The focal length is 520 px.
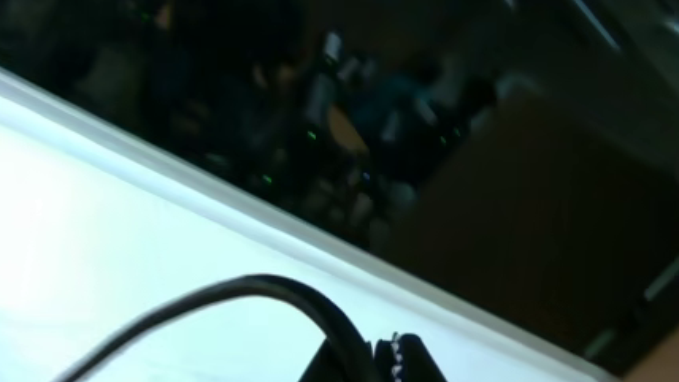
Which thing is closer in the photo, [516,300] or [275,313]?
[275,313]

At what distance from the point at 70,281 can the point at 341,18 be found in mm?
2391

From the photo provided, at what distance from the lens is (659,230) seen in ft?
3.349

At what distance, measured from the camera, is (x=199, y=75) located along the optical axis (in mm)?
2600

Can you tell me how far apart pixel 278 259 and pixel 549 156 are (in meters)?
0.989

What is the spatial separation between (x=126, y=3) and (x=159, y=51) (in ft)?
0.808

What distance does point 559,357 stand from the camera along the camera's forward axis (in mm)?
912

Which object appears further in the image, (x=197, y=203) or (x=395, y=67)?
(x=395, y=67)

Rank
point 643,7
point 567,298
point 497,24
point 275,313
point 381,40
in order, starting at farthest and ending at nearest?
point 643,7, point 497,24, point 381,40, point 567,298, point 275,313

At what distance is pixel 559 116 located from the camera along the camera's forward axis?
1390 millimetres

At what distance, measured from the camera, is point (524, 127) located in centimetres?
148.1

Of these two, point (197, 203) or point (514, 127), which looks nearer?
point (197, 203)

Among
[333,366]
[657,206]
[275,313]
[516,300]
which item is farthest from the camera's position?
[516,300]

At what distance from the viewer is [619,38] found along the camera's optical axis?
339.1 cm

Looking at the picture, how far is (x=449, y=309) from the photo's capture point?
76.1 cm

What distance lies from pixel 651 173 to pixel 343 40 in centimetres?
195.3

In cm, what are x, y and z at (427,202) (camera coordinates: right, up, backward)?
(29.2, -3.6, -168.4)

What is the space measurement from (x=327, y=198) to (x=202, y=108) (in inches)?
34.78

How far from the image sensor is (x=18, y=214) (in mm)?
518

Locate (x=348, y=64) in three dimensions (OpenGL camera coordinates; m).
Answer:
(0.053, 0.696, -2.819)

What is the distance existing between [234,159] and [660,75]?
3136mm

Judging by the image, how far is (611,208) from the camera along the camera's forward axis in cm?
113.8

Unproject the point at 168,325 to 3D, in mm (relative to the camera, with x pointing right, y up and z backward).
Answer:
(-201, -160, -627)
